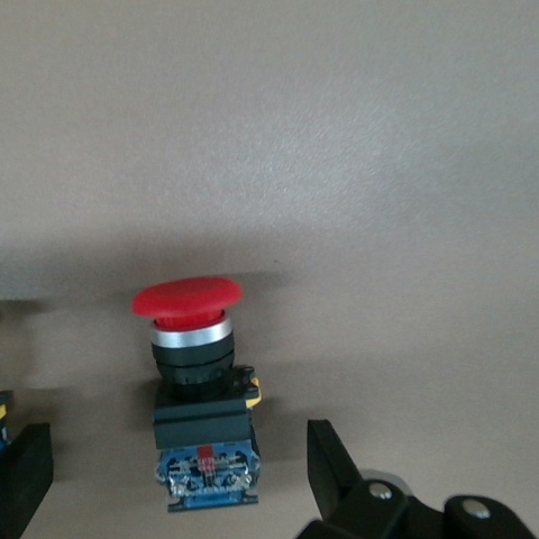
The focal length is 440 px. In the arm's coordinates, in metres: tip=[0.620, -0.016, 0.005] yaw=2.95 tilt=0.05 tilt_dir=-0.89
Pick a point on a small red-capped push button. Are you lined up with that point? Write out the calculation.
Small red-capped push button: pixel (186, 303)
Going straight down, the gripper lands at: (179, 429)
Offset right in the picture ≈ 0.005 m
Offset up in the picture ≈ 0.050 m
Picture right, in the arm's axes = (cos(yaw), sin(yaw)) = (cos(2.95), sin(2.95)) = (-0.982, 0.190)
Picture up, in the arm's axes = (-sin(yaw), cos(yaw)) = (-0.190, -0.982)
Move = offset right · picture right + offset up · picture up = 0.005 · (-0.982, 0.190) + 0.050 · (-0.190, -0.982) = (-0.014, -0.048) m
Goal = tip + move = (0.620, -0.016) + (-0.014, -0.048) = (0.606, -0.064) m
Length of the move = √((-0.014)² + (-0.048)²) = 0.050 m
Lined up (within 0.02 m)? 0.050 ≥ 0.02, so no
